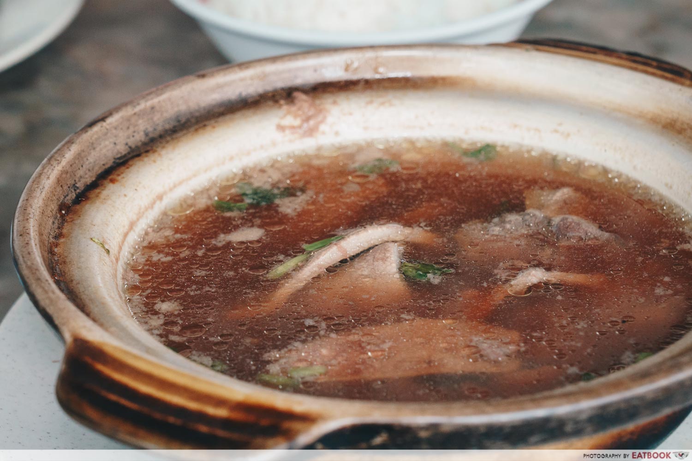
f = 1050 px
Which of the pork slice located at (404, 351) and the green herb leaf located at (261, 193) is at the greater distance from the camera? green herb leaf
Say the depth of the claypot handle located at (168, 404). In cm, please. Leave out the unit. 21.4
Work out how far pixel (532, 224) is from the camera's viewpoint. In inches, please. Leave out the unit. 11.8
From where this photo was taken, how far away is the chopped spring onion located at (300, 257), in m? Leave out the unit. 0.292
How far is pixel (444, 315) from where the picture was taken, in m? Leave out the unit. 0.268
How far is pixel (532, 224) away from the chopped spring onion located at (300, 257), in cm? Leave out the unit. 6.6
